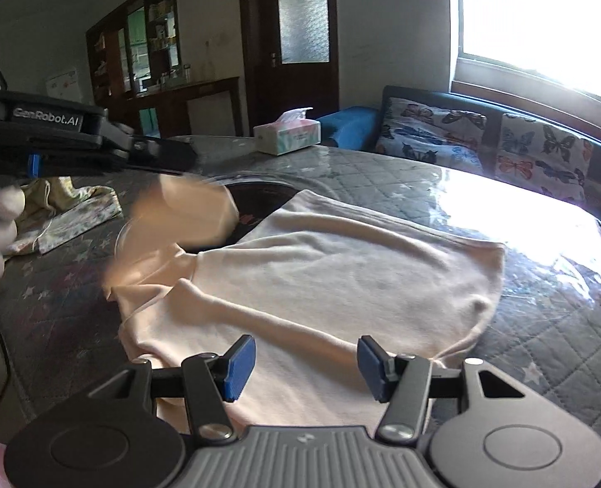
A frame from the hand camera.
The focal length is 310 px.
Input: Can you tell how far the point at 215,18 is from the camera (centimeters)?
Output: Close to 215.7 centimetres.
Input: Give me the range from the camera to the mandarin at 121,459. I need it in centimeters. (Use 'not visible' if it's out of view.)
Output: not visible
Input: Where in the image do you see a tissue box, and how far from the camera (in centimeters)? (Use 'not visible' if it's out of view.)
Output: 286,130, 60.3 centimetres
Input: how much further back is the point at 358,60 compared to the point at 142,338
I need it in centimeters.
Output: Around 162.7 centimetres deeper.
